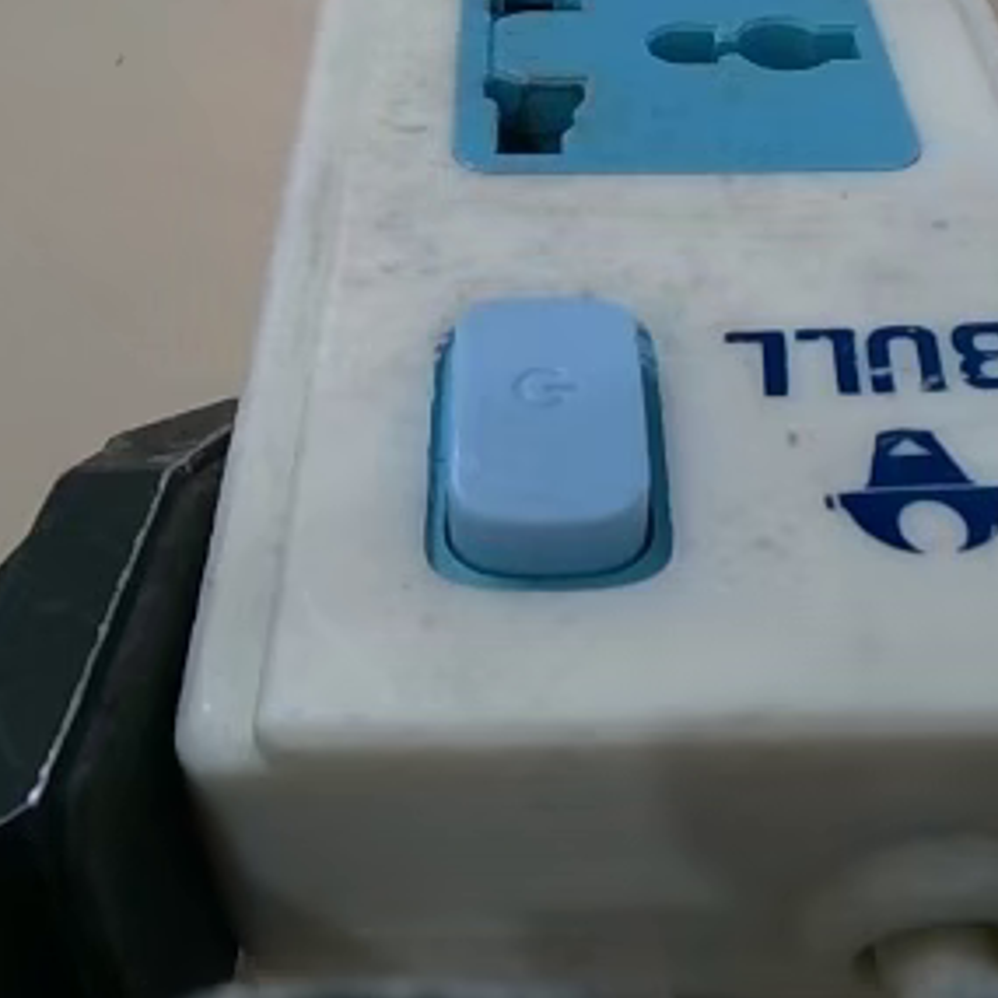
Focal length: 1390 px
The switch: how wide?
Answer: 0.4 inches
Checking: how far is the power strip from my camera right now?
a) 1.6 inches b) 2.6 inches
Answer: b) 2.6 inches
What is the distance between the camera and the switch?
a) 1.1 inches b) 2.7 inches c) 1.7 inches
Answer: b) 2.7 inches
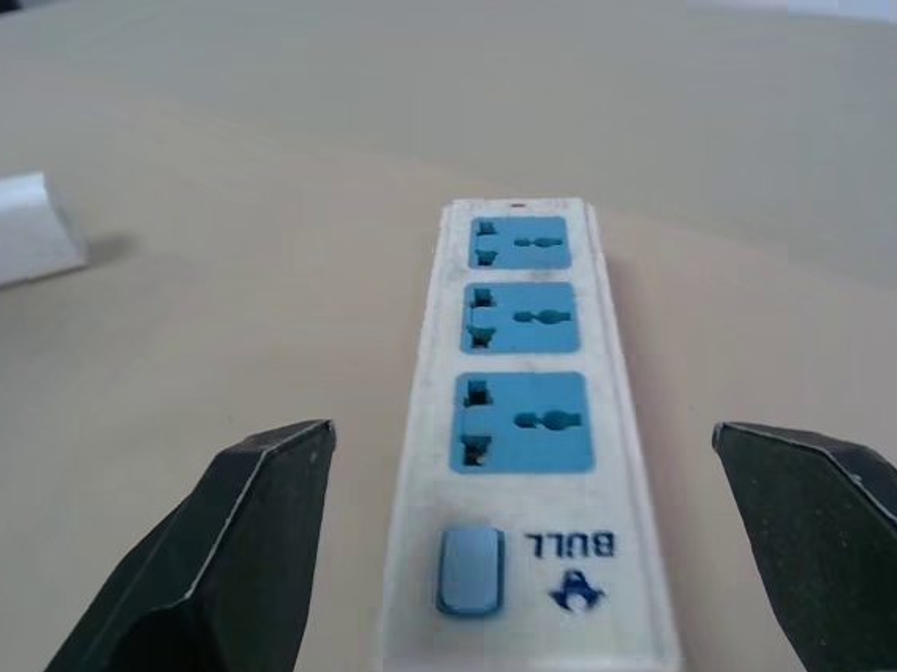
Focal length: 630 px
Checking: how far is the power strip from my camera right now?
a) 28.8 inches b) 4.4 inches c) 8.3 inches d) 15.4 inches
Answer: b) 4.4 inches
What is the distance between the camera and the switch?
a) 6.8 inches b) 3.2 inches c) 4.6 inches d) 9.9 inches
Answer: c) 4.6 inches
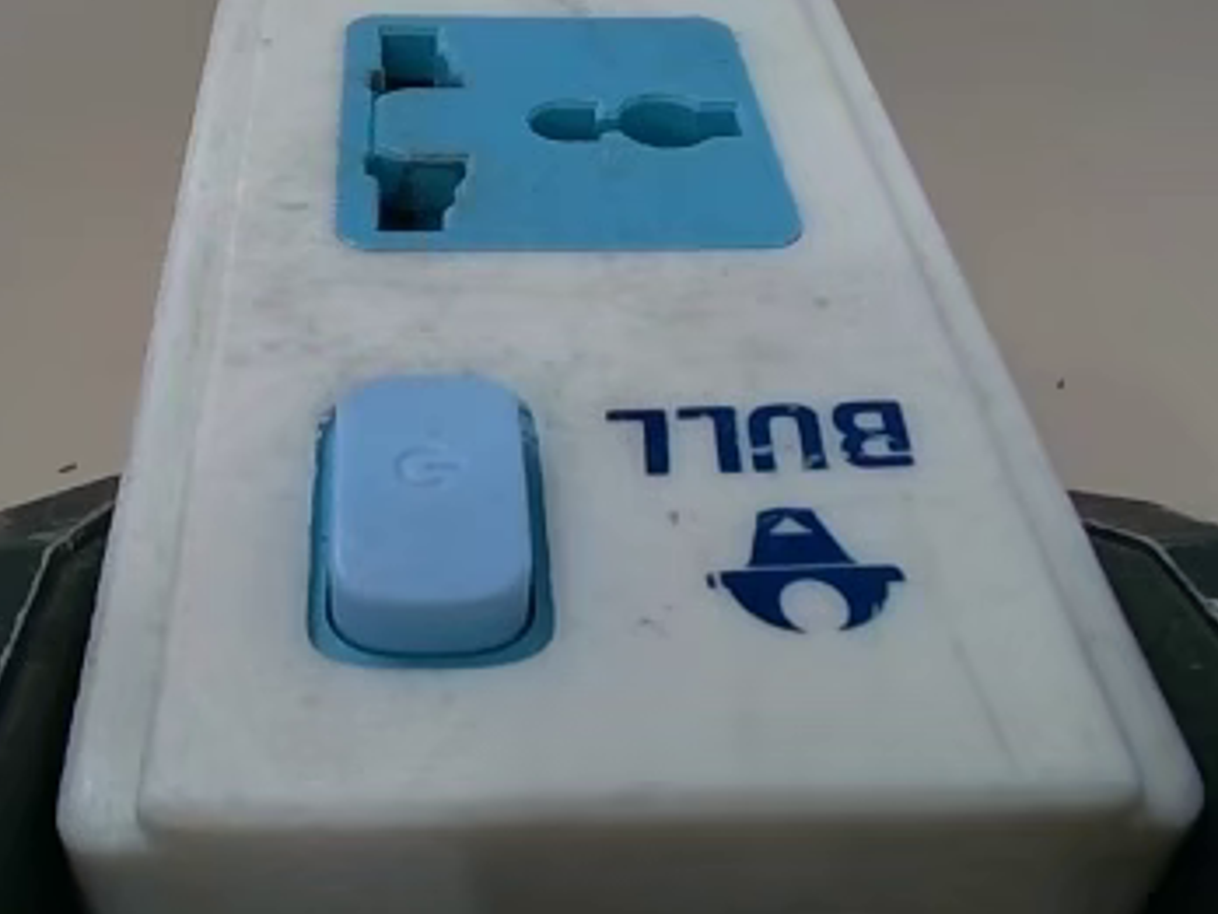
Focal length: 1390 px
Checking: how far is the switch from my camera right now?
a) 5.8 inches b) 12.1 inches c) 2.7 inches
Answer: c) 2.7 inches
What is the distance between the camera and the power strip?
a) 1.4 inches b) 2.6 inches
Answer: b) 2.6 inches
